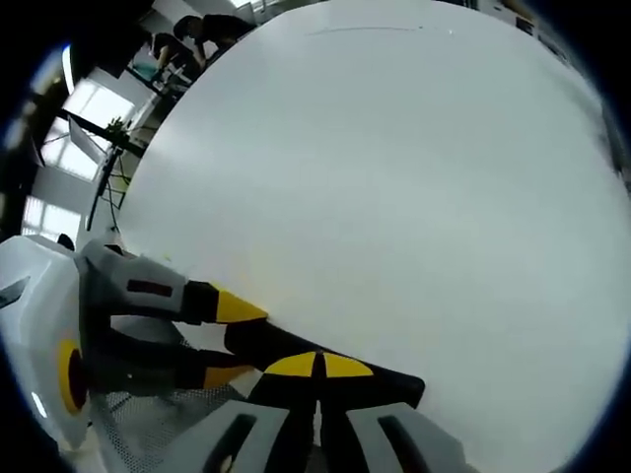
Question: At what distance from the camera does the remote seen at (296, 347) appear? Tell me briefly.
Answer: 0.13m.

Question: What's nearer the camera in this picture, the point at (360, 78) or the point at (427, 294)? Tell me briefly.
Answer: The point at (427, 294) is closest.

Question: What is the distance between the camera and the point at (476, 133)? Tell me briefly.
Answer: Estimated at 0.12m.

Question: How much is the distance from the point at (360, 78) to the remote seen at (296, 347)? Tell me briefly.
Answer: My estimate is 0.27m.

